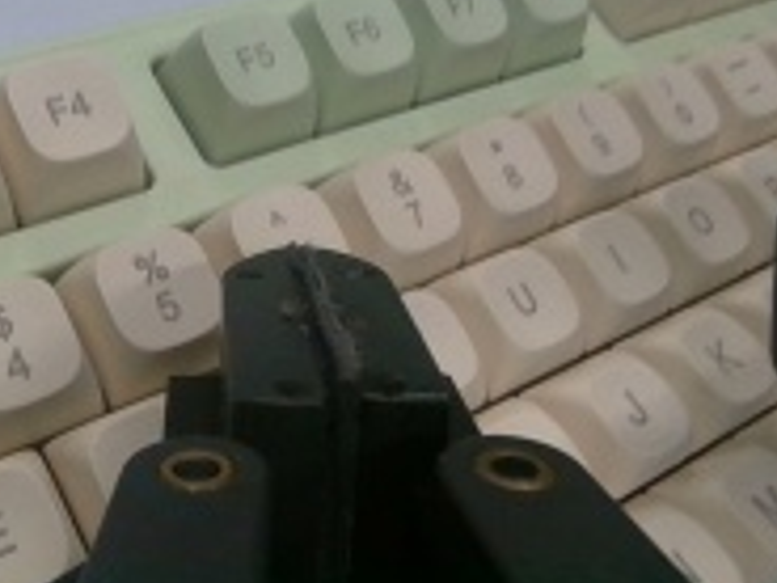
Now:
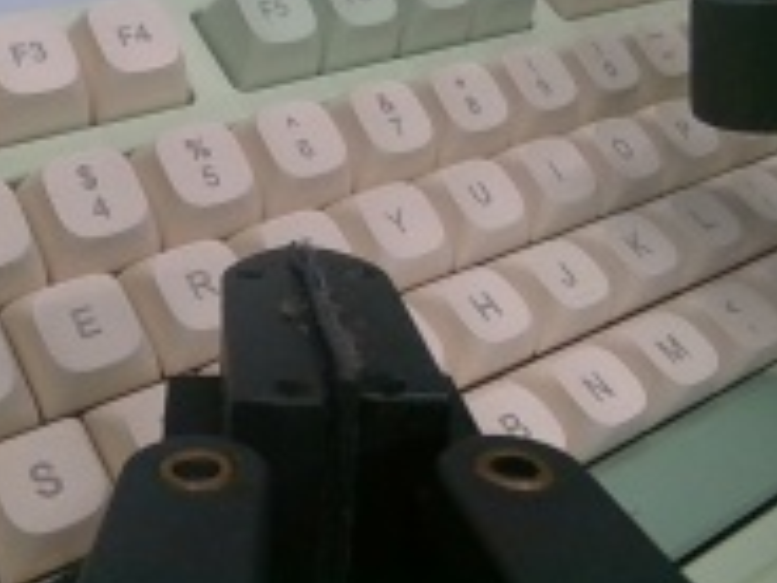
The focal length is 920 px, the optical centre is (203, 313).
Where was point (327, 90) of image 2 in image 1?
[325, 159]
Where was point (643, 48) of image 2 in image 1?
[723, 82]
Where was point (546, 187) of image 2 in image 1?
[606, 284]
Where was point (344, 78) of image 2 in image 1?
[347, 139]
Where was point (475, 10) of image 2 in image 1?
[512, 42]
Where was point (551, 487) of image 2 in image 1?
on the gripper
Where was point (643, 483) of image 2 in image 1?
out of view
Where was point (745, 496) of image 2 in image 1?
out of view
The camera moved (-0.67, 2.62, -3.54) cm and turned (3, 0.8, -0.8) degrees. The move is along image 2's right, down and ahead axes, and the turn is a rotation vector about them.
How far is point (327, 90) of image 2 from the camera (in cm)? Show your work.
Same point in image 1: (325, 159)
Lens distortion: small
With the camera's turn undone = (325, 159) rotated by (-3, -0.8, 0.8) degrees = (313, 210)
Disparity in y = 210 - 90 = 120 px
Pixels from centre = 210 - 313 = -103 px
Depth = (focal length · move down - pixels from centre · move ahead) / disparity = (920 · 2.62 - (-103) · (-3.54)) / 120 = (2410.4 - 364.62) / 120 = 2045.78 / 120 = 17.0 cm
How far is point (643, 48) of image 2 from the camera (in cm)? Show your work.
Same point in image 1: (723, 82)
Lens distortion: small
With the camera's turn undone = (723, 82) rotated by (-3, -0.8, 0.8) degrees = (703, 141)
Disparity in y = 141 - 48 = 93 px
Pixels from centre = 141 - 313 = -172 px
Depth = (focal length · move down - pixels from centre · move ahead) / disparity = (920 · 2.62 - (-172) · (-3.54)) / 93 = (2410.4 - 608.88) / 93 = 1801.52 / 93 = 19.4 cm
